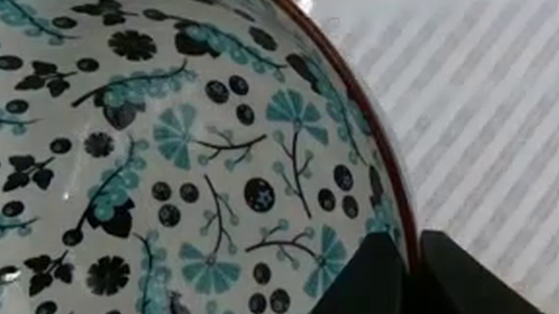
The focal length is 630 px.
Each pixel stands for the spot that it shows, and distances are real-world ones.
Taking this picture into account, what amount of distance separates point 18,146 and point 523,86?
0.313 metres

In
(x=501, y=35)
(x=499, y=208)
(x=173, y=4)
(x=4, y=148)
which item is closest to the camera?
(x=173, y=4)

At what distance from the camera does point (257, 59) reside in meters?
0.137

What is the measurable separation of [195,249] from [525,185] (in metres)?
0.266

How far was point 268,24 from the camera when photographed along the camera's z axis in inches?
4.87

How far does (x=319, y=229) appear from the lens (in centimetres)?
13.9

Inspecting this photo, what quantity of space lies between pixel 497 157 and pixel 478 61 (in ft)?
0.213

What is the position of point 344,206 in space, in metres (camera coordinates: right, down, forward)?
(0.014, 0.010, 0.132)

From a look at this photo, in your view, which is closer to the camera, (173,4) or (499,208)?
(173,4)

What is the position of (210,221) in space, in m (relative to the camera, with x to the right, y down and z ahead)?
(-0.016, 0.016, 0.159)

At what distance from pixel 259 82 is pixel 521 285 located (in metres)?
0.272

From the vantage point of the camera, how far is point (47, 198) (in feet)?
0.540

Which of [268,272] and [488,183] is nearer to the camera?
[268,272]

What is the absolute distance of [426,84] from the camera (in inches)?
15.53

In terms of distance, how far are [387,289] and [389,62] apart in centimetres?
33.8

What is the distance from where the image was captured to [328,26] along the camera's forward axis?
1.370ft

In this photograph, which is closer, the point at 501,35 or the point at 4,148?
the point at 4,148

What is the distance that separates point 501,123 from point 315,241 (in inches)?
10.82

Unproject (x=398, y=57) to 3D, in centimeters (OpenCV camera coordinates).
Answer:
(7.8, -6.5, 40.3)

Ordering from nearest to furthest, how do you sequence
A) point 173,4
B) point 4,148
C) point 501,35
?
point 173,4 → point 4,148 → point 501,35

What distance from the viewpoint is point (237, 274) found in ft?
0.511

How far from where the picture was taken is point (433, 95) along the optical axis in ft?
1.284

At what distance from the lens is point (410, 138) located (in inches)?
15.27
